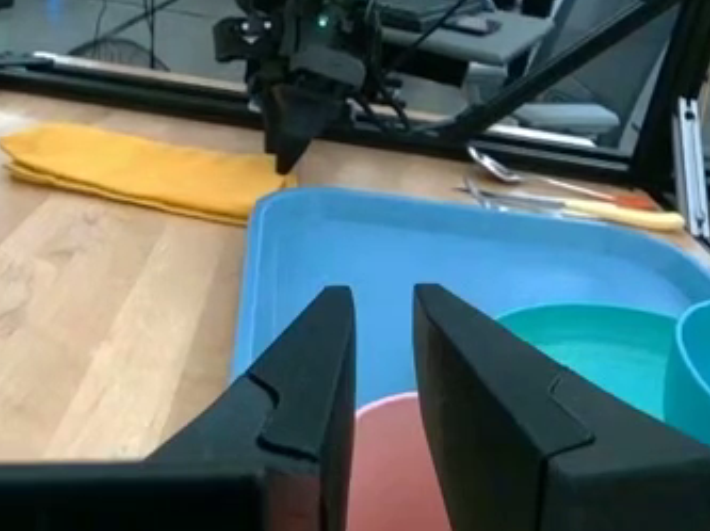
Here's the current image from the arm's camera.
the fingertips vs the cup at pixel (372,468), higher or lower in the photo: Higher
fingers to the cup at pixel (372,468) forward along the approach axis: 0.062 m
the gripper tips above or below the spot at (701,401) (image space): Above
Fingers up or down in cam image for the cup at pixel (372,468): Down
